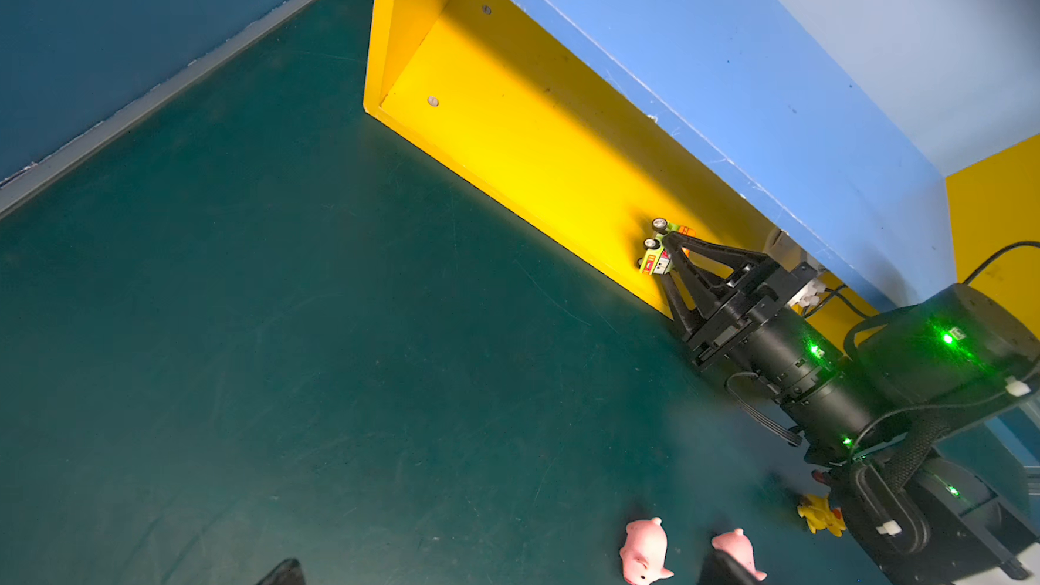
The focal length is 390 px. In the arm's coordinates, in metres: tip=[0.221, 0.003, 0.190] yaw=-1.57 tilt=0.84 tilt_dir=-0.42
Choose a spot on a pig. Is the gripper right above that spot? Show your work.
Pig: pixel (646, 544)
Going straight down, the gripper lands at: (383, 502)
Gap right in the picture ≈ 0.191 m
Gap up in the picture ≈ -0.032 m
Picture right, in the arm's axes = (cos(yaw), sin(yaw)) = (cos(-1.57), sin(-1.57)) = (0.001, -1.000)
Picture up, in the arm's axes = (-sin(yaw), cos(yaw)) = (1.000, 0.001)
Move = gap right · picture right + gap up · picture up = 0.191 · (0.001, -1.000) + (-0.032) · (1.000, 0.001) = (-0.032, -0.191) m
Target = tip + move = (0.221, 0.003) + (-0.032, -0.191) = (0.189, -0.188) m
Distance to move = √((-0.032)² + (-0.191)²) = 0.194 m
Lined up (within 0.02 m)? 0.194 ≥ 0.02, so no
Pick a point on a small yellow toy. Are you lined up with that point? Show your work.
Small yellow toy: pixel (822, 517)
Going straight down, the gripper lands at: (383, 502)
Gap right in the picture ≈ 0.414 m
Gap up in the picture ≈ -0.024 m
Picture right, in the arm's axes = (cos(yaw), sin(yaw)) = (cos(-1.57), sin(-1.57)) = (0.001, -1.000)
Picture up, in the arm's axes = (-sin(yaw), cos(yaw)) = (1.000, 0.001)
Move = gap right · picture right + gap up · picture up = 0.414 · (0.001, -1.000) + (-0.024) · (1.000, 0.001) = (-0.024, -0.414) m
Target = tip + move = (0.221, 0.003) + (-0.024, -0.414) = (0.197, -0.411) m
Distance to move = √((-0.024)² + (-0.414)²) = 0.415 m
Lined up (within 0.02 m)? 0.415 ≥ 0.02, so no
